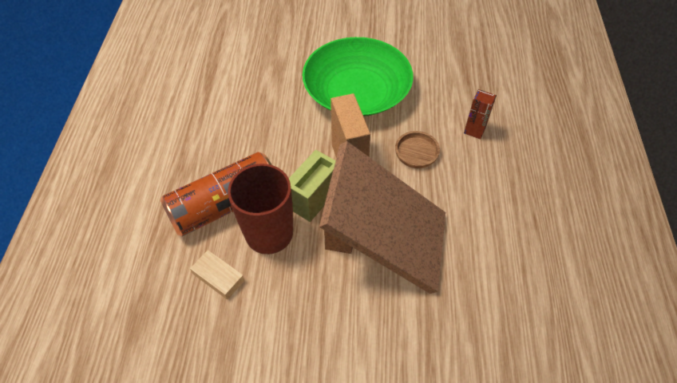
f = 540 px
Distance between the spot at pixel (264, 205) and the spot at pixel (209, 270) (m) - 0.101m
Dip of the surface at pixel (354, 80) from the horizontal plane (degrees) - 0 deg
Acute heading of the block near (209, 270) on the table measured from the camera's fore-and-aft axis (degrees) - 54 deg
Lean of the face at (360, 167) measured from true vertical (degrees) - 49 deg
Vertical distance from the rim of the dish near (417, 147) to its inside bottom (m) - 0.008m
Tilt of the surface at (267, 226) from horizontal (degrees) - 88 deg
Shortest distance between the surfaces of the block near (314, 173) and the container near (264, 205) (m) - 0.008m
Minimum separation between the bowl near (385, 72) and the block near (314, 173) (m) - 0.082m
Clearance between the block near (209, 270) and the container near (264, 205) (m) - 0.034m
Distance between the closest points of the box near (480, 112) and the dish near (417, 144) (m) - 0.045m
